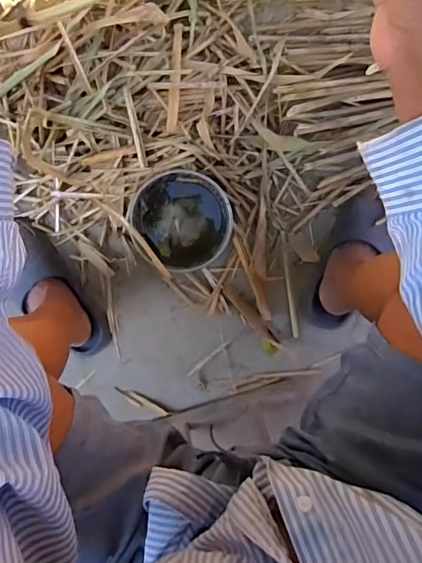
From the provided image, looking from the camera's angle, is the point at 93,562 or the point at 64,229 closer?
the point at 93,562

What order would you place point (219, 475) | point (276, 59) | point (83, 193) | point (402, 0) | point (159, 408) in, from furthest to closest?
point (159, 408) > point (83, 193) > point (276, 59) > point (219, 475) > point (402, 0)

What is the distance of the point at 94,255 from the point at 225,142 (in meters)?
0.299

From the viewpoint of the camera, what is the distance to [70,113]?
69.3 cm

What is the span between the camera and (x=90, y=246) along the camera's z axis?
2.608 feet

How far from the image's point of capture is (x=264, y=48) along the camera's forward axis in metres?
0.721

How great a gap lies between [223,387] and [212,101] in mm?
499

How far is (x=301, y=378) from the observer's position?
86.2cm

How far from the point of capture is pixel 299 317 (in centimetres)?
83.3

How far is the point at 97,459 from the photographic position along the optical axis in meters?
0.424

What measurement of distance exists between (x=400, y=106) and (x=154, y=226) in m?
0.535

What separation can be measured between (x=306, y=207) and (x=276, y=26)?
31.3 centimetres

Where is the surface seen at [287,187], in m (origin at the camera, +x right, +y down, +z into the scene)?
(0.130, -0.166, 0.793)

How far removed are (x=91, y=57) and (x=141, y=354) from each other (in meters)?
0.517

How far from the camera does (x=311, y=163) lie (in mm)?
759

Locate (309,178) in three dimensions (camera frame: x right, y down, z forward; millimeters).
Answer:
(165, -179, 784)

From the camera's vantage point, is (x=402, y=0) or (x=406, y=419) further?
(x=406, y=419)

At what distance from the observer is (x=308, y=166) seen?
762 mm

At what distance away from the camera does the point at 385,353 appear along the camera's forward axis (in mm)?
437

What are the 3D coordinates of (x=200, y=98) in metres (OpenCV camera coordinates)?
(-0.018, -0.297, 0.716)

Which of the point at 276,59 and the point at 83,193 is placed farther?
the point at 83,193

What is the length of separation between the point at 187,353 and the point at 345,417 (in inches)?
16.73

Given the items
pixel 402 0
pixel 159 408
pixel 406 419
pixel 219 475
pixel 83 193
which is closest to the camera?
pixel 402 0
